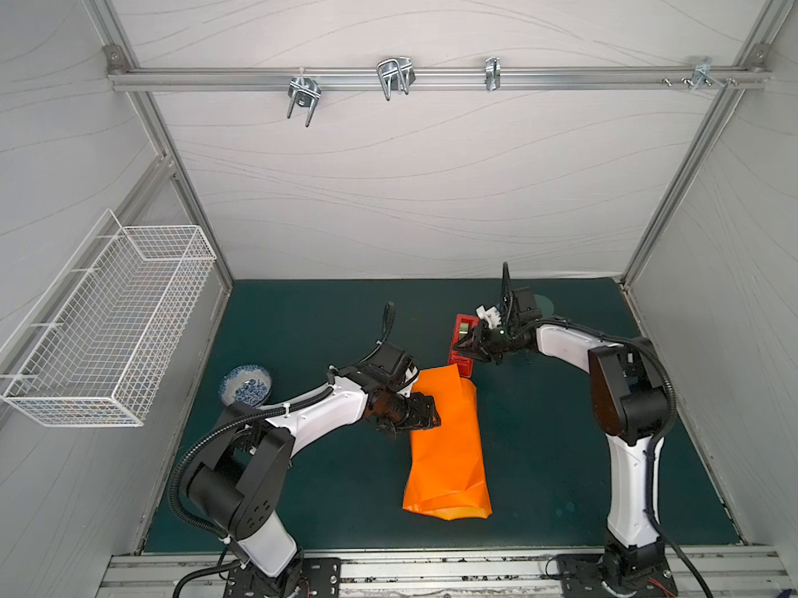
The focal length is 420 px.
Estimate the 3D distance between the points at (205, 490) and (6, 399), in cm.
32.0
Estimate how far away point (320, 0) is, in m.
0.75
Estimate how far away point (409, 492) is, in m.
0.81
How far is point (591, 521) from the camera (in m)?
0.82
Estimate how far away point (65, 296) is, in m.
0.66
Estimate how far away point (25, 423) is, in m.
0.58
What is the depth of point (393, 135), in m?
0.94
